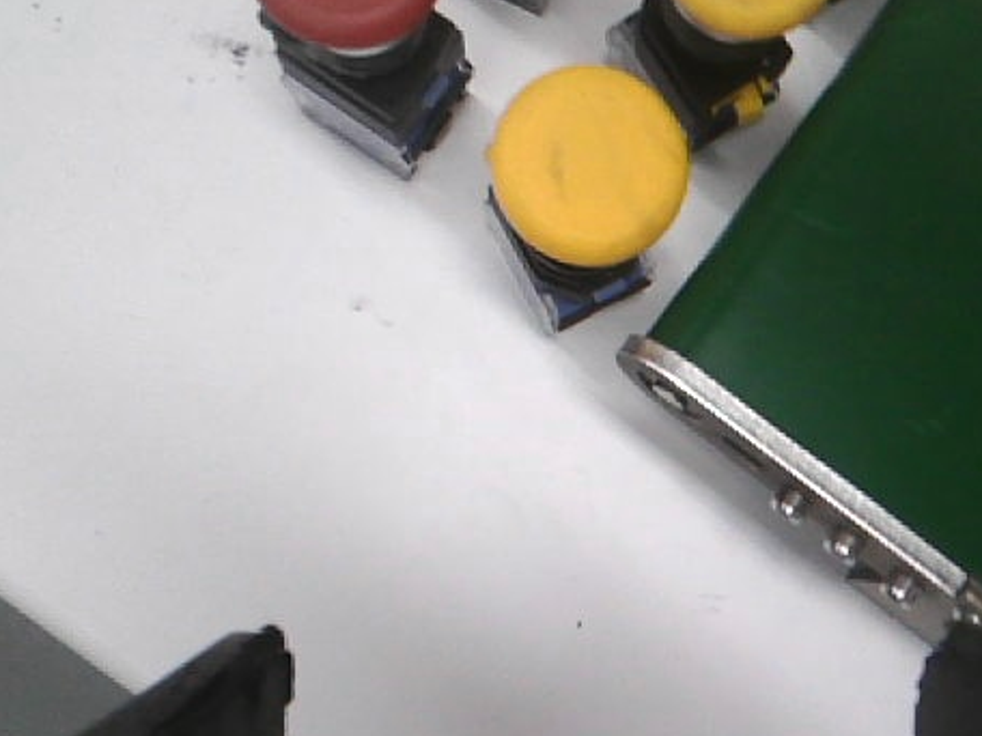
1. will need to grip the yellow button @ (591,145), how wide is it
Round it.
4 centimetres
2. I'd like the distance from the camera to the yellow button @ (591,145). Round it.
20 centimetres
